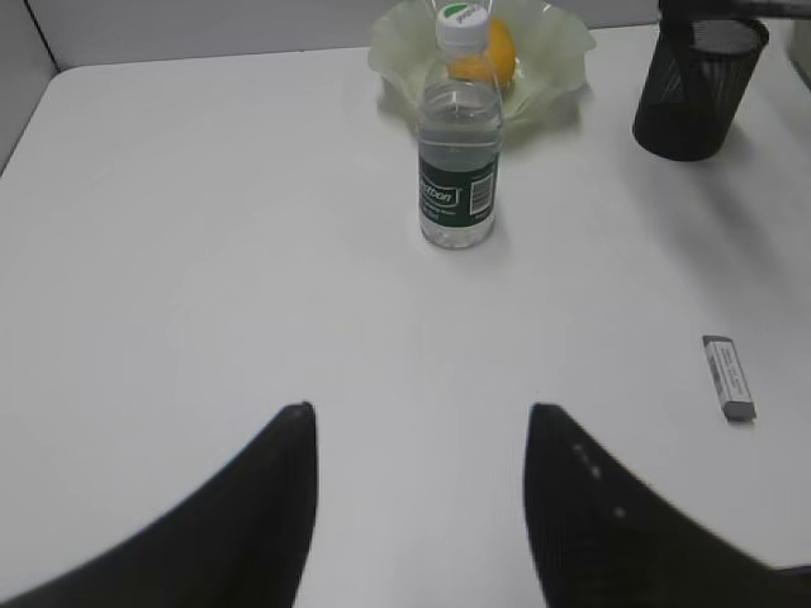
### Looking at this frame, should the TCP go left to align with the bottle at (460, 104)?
Nope

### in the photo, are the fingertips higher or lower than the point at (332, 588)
The fingertips are higher in the photo.

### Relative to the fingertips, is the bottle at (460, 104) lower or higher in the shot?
In the shot, the bottle at (460, 104) appears higher than the fingertips.

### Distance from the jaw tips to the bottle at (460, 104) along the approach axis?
Something like 0.314 m.

